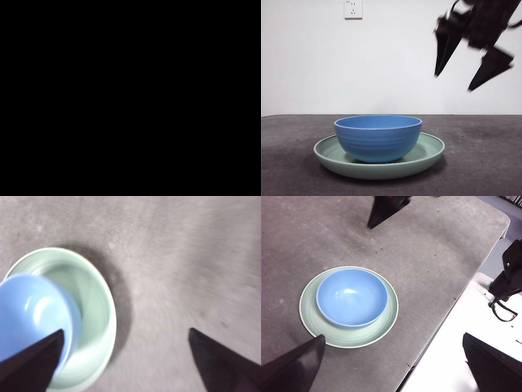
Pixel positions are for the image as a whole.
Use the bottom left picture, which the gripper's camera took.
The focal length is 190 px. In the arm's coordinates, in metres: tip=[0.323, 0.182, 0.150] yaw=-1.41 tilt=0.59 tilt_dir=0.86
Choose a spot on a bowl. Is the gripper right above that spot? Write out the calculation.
Bowl: at (28, 315)
Spot straight below the gripper: (166, 319)
Gap right in the image ~ -0.195 m
Gap up in the image ~ -0.001 m
Image right, in the arm's axes = (cos(yaw), sin(yaw)) = (cos(-1.41), sin(-1.41)) = (0.160, -0.987)
Image up, in the arm's axes = (-sin(yaw), cos(yaw)) = (0.987, 0.160)
Move = gap right * image right + gap up * image up = -0.195 * (0.160, -0.987) + (-0.001) * (0.987, 0.160) = (-0.032, 0.192) m
New position = tip + move = (0.323, 0.182) + (-0.032, 0.192) = (0.291, 0.374) m
Length of the move = sqrt((-0.032)**2 + 0.192**2) = 0.195 m
Lined up (within 0.02 m)? 0.195 >= 0.02, so no
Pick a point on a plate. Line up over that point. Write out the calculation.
Plate: at (95, 297)
Spot straight below the gripper: (166, 319)
Gap right in the image ~ -0.092 m
Gap up in the image ~ 0.026 m
Image right, in the arm's axes = (cos(yaw), sin(yaw)) = (cos(-1.41), sin(-1.41)) = (0.160, -0.987)
Image up, in the arm's axes = (-sin(yaw), cos(yaw)) = (0.987, 0.160)
Move = gap right * image right + gap up * image up = -0.092 * (0.160, -0.987) + 0.026 * (0.987, 0.160) = (0.011, 0.095) m
New position = tip + move = (0.323, 0.182) + (0.011, 0.095) = (0.334, 0.277) m
Length of the move = sqrt(0.011**2 + 0.095**2) = 0.096 m
Lined up already (within 0.02 m)? 0.096 >= 0.02, so no
